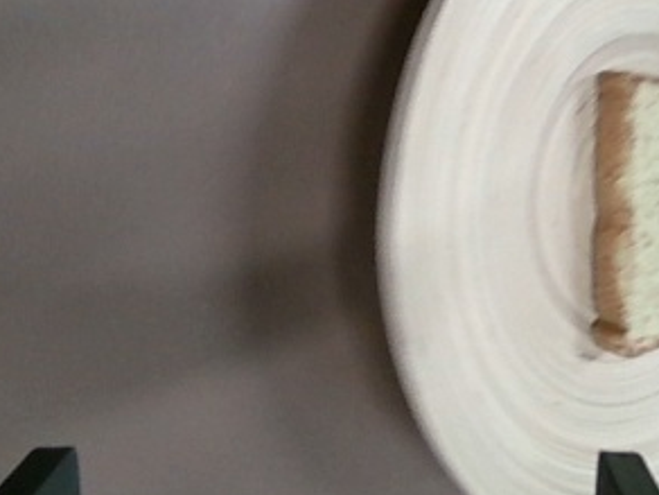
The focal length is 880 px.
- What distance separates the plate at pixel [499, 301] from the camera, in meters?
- The plate at pixel [499, 301] sits about 0.329 meters away.
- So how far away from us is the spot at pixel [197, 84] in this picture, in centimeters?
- Somewhere near 27.5 centimeters.
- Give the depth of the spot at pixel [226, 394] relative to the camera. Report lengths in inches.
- Approximately 11.9 inches.
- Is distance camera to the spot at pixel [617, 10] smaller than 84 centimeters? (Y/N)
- Y
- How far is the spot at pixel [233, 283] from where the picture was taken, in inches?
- About 11.6 inches from the camera.
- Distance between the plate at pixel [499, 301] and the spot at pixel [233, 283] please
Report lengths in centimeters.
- Looks like 10.2 centimeters.
